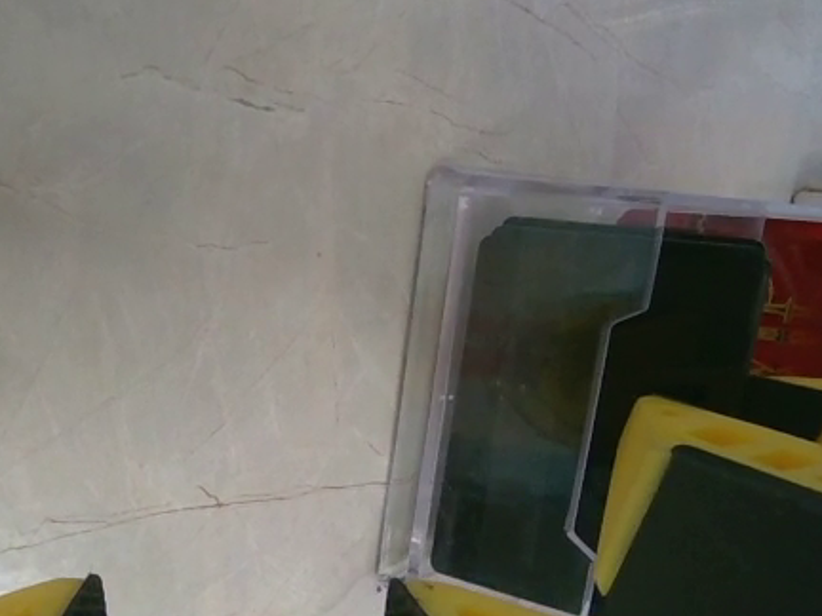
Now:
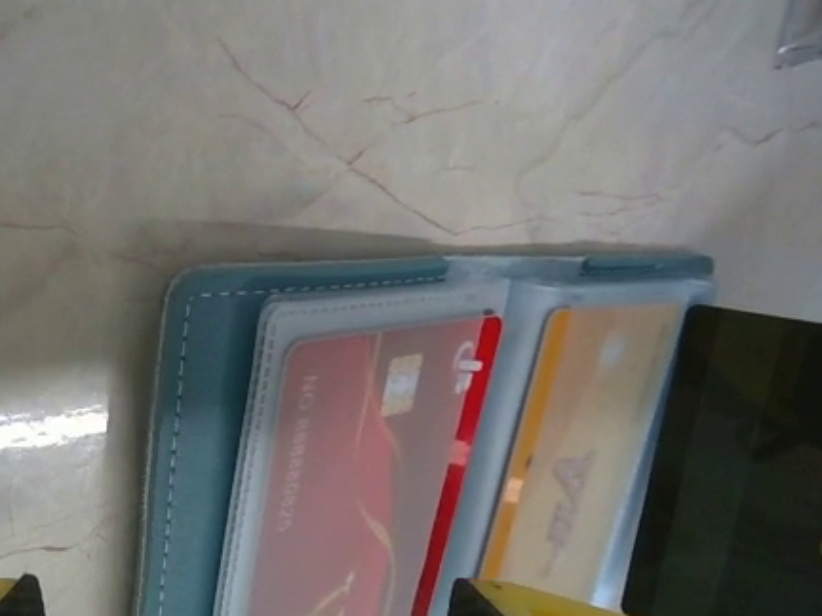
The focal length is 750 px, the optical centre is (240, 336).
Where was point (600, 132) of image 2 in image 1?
[349, 615]
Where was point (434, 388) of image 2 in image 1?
out of view
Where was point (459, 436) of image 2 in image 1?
out of view
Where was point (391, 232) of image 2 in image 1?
out of view
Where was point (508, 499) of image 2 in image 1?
out of view
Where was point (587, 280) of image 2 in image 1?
out of view
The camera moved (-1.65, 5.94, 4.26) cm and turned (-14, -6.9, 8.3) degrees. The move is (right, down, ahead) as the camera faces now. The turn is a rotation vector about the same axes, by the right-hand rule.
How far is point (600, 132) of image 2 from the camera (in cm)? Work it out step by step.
Match in image 1: (349, 615)
Lens distortion: small
Without the rotation = (349, 615) rotated by (14, 6.9, -8.3) degrees = (460, 401)
Shift in y = 401 - 132 = 269 px
Pixels from centre = 401 - 336 = 65 px
Depth = (focal length × move down - pixels from centre × move ahead) / shift = (750 × 5.94 - 65 × 4.26) / 269 = (4455 - 276.9) / 269 = 4178.1 / 269 = 15.5 cm
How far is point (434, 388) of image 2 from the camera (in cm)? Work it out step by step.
Match in image 1: out of view, so can't triangulate
Depth ≈ 13.3 cm
